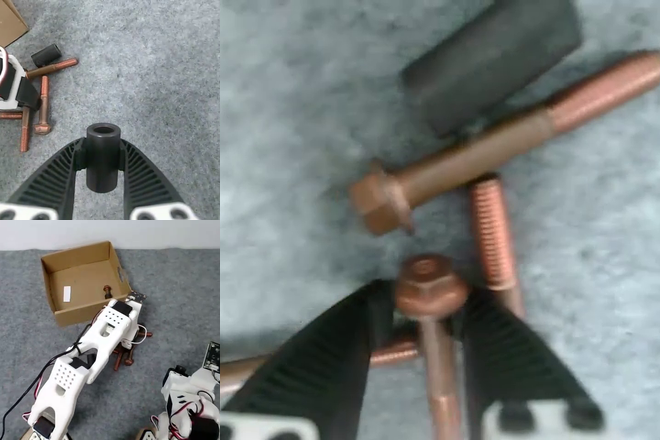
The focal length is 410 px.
Operator: Guess how far the dark sleeve near 492,57 is from the lens. Answer in centimetres. No need to be exact.
Robot: 8 centimeters.
Operator: From where the camera is, is the copper bolt near 437,368 the more distant one compared to the spot at pixel 339,93? Return a boolean.
Robot: True
Operator: How far is the long bolt near 492,151 from me, looking through this camera? Answer in centimetres. No need to be exact.
Robot: 9 centimeters.
Operator: What distance is the spot at pixel 520,193 from the camera at? Answer in centimetres. No need to be exact.
Robot: 11 centimeters.
Operator: How far from the spot at pixel 435,163 is the copper bolt near 437,368? Answer in centimetres. No need to be exact.
Robot: 6 centimeters.
Operator: Straight-line distance, the dark sleeve near 492,57 to the spot at pixel 384,226? Answer in centimetres. No need to be exact.
Robot: 4 centimeters.
Operator: Can you tell how far the spot at pixel 351,308 is from the camera? Answer in centimetres. No need to be exact.
Robot: 11 centimeters.
Operator: What is the depth value of the spot at pixel 435,163? Answer in centimetres. No need to be exact.
Robot: 9 centimeters.
